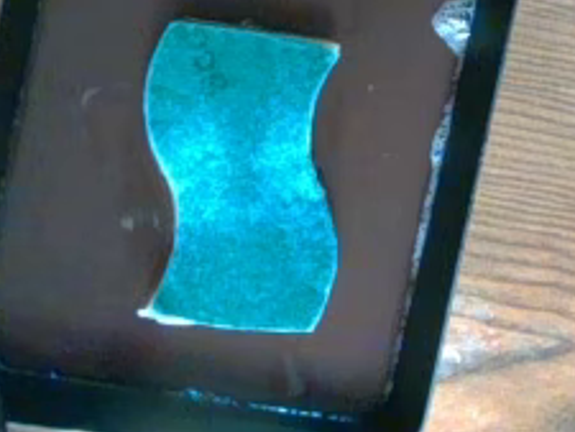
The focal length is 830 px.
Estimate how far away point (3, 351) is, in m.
0.333
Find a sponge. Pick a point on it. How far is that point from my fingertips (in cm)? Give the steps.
Where the fingertips would meet: at (334, 410), depth ≈ 9.5 cm
Sponge: at (249, 180), depth ≈ 34.3 cm
Forward = object depth - fingertip depth = 34.3 - 9.5 = 24.8 cm
Right of the fingertips ≈ -3.8 cm
Down from the fingertips ≈ -0.7 cm
Straight-line distance = √(forward² + right² + down²) = √(24.8² + (-3.8)² + (-0.7)²) = 25.1 cm
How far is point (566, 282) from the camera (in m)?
0.379
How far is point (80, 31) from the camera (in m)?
0.332
